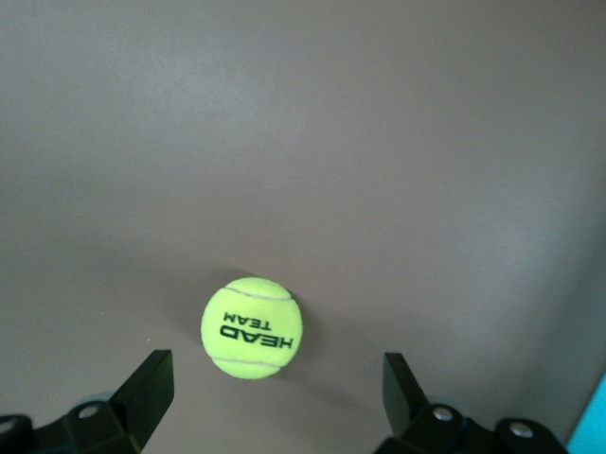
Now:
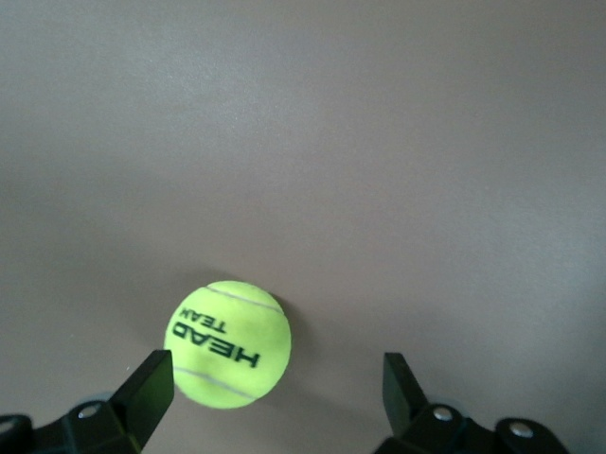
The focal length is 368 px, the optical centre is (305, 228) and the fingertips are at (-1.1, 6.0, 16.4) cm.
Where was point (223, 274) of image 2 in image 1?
[240, 271]
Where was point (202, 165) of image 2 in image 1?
[212, 173]
